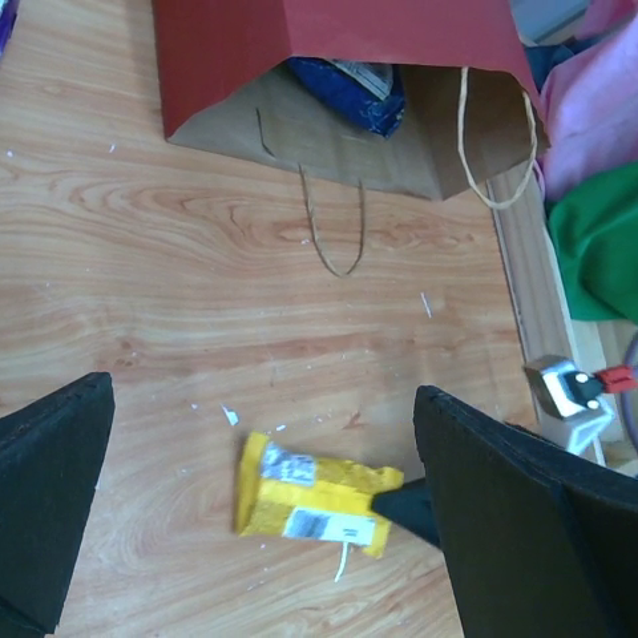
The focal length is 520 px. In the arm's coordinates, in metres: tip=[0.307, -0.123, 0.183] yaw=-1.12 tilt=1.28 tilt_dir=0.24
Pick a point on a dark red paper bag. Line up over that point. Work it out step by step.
Dark red paper bag: at (200, 36)
Where the gripper would land: (77, 439)
Gap right in the image ≈ 0.023 m
Gap up in the image ≈ 0.254 m
Image right, in the arm's axes = (cos(yaw), sin(yaw)) = (cos(-1.12), sin(-1.12)) = (0.436, -0.900)
Image up, in the arm's axes = (-sin(yaw), cos(yaw)) = (0.900, 0.436)
Move = gap right · image right + gap up · image up = 0.023 · (0.436, -0.900) + 0.254 · (0.900, 0.436) = (0.239, 0.090) m
Goal = tip + move = (0.307, -0.123) + (0.239, 0.090) = (0.546, -0.033) m
Distance to move = √(0.239² + 0.090²) = 0.255 m
Lined up already (within 0.02 m)? 0.255 ≥ 0.02, so no
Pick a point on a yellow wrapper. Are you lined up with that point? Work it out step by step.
Yellow wrapper: at (291, 495)
Where the gripper would land: (77, 439)
Gap right in the image ≈ 0.135 m
Gap up in the image ≈ -0.024 m
Image right, in the arm's axes = (cos(yaw), sin(yaw)) = (cos(-1.12), sin(-1.12)) = (0.436, -0.900)
Image up, in the arm's axes = (-sin(yaw), cos(yaw)) = (0.900, 0.436)
Move = gap right · image right + gap up · image up = 0.135 · (0.436, -0.900) + (-0.024) · (0.900, 0.436) = (0.037, -0.132) m
Goal = tip + move = (0.307, -0.123) + (0.037, -0.132) = (0.344, -0.255) m
Distance to move = √(0.037² + (-0.132)²) = 0.137 m
Lined up (within 0.02 m)? 0.137 ≥ 0.02, so no
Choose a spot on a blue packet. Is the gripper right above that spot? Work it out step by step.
Blue packet: at (366, 92)
Where the gripper would land: (77, 439)
Gap right in the image ≈ 0.184 m
Gap up in the image ≈ 0.304 m
Image right, in the arm's axes = (cos(yaw), sin(yaw)) = (cos(-1.12), sin(-1.12)) = (0.436, -0.900)
Image up, in the arm's axes = (-sin(yaw), cos(yaw)) = (0.900, 0.436)
Move = gap right · image right + gap up · image up = 0.184 · (0.436, -0.900) + 0.304 · (0.900, 0.436) = (0.354, -0.033) m
Goal = tip + move = (0.307, -0.123) + (0.354, -0.033) = (0.661, -0.156) m
Distance to move = √(0.354² + (-0.033)²) = 0.356 m
Lined up (within 0.02 m)? 0.356 ≥ 0.02, so no
